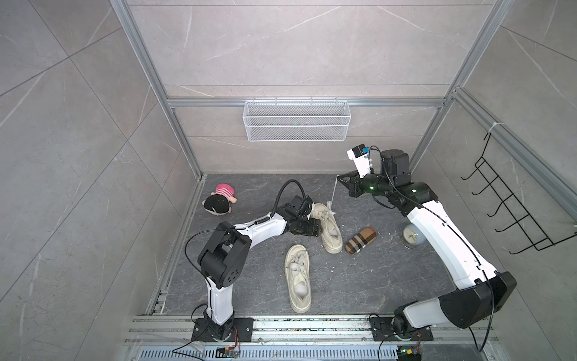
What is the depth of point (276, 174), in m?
1.23
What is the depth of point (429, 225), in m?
0.48
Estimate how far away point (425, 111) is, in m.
0.99
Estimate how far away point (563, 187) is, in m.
0.54
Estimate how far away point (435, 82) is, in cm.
89.4
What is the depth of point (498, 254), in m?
0.74
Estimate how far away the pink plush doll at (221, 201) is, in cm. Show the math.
True size ≈ 16.8 cm
Edge pixels: (209, 213), (233, 189)
Size in the image = sqrt((233 - 209)^2 + (213 - 189)^2) = 34 px
Focal length ≈ 220 px
Distance from the camera = focal length * true size / size in the image = 220 * 16.8 / 34 = 108.7 cm
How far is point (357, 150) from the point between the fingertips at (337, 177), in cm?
13.7
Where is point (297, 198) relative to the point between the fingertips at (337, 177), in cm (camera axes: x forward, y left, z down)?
2.0, 13.5, 6.9
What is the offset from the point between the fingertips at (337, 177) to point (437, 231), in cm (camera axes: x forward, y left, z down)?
-26.9, -15.7, 13.2
